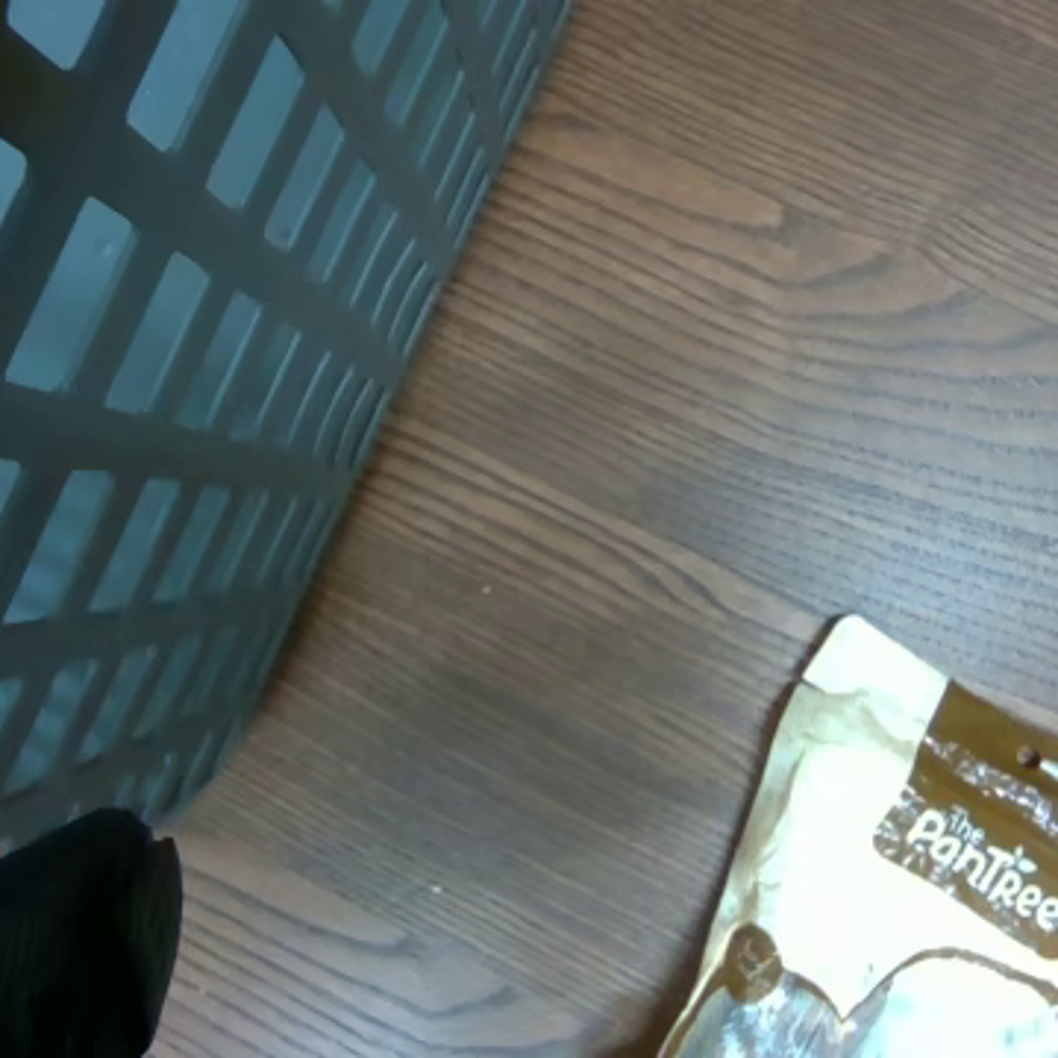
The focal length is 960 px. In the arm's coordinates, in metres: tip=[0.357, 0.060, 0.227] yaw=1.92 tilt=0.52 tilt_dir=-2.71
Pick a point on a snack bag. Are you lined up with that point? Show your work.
Snack bag: at (921, 915)
Going straight down, the gripper lands at: (650, 670)
Offset right in the picture ≈ 0.087 m
Offset up in the picture ≈ -0.074 m
Picture right, in the arm's axes = (cos(yaw), sin(yaw)) = (cos(1.92), sin(1.92)) = (-0.342, 0.940)
Picture up, in the arm's axes = (-sin(yaw), cos(yaw)) = (-0.940, -0.342)
Move = offset right * picture right + offset up * picture up = 0.087 * (-0.342, 0.940) + (-0.074) * (-0.940, -0.342) = (0.040, 0.107) m
Target = tip + move = (0.357, 0.060) + (0.040, 0.107) = (0.397, 0.167) m
Length of the move = sqrt(0.040^2 + 0.107^2) = 0.114 m
Lined up (within 0.02 m)? 0.114 >= 0.02, so no
